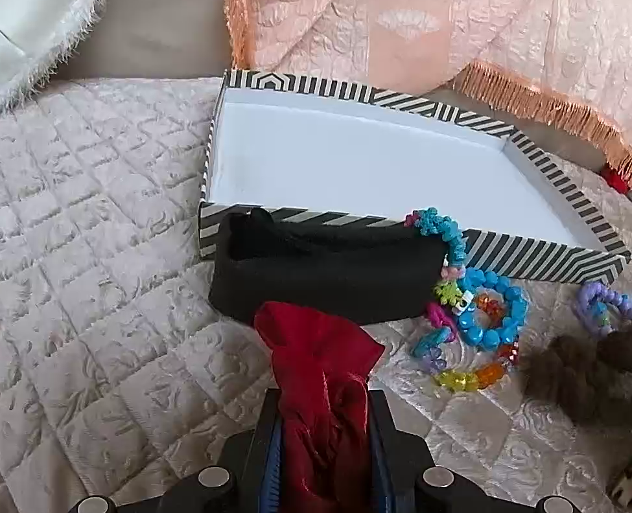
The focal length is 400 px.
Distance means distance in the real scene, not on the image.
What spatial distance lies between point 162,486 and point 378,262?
11.2 cm

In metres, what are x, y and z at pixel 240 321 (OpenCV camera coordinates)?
(-0.032, 0.027, 0.163)

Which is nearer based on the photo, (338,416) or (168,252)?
(338,416)

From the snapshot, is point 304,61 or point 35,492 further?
point 304,61

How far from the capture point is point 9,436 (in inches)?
3.96

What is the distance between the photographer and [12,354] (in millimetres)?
126

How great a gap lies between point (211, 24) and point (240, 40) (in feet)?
0.153

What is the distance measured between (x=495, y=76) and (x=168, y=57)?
384 mm

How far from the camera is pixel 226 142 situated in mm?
275

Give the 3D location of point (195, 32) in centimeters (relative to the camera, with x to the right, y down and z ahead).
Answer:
(-13.8, -26.6, 40.1)

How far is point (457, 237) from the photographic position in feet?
0.509

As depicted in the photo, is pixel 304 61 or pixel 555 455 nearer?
pixel 555 455

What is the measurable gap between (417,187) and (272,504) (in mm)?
244

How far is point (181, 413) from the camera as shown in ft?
0.416

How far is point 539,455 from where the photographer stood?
5.39 inches

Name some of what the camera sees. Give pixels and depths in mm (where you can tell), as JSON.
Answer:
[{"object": "quilted beige bedspread", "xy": [4, 306], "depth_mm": 143}, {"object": "red scrunchie", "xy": [321, 390], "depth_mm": 101}, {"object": "blue bead bracelet", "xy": [493, 316]}, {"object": "striped box", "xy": [522, 258], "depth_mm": 215}, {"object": "black band", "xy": [328, 274]}]

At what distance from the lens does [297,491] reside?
82mm

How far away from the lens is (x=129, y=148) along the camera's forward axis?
261 mm
